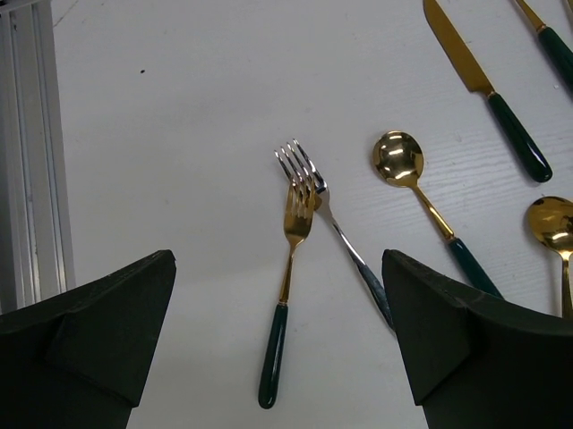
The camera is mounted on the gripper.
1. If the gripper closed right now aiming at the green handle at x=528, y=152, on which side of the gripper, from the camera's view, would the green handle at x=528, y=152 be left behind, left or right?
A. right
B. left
A.
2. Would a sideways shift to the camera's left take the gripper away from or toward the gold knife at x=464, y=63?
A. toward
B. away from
B.
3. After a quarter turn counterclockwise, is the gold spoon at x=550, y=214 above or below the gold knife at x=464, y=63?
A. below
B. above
B.
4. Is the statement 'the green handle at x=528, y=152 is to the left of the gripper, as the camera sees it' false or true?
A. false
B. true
A.
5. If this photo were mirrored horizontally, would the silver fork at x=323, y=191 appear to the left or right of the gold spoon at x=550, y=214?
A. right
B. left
A.
